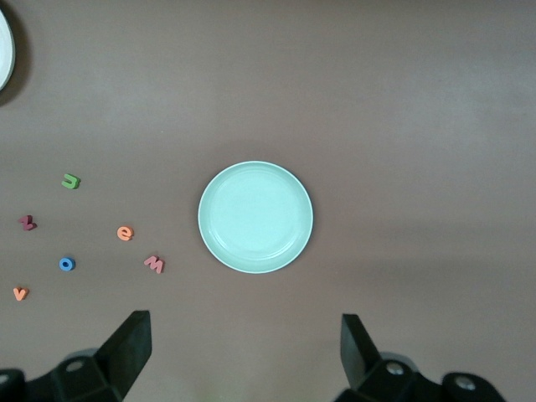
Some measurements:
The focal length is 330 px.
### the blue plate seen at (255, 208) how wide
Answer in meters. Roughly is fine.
About 0.20 meters

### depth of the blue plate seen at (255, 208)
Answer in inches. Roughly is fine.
About 23 inches

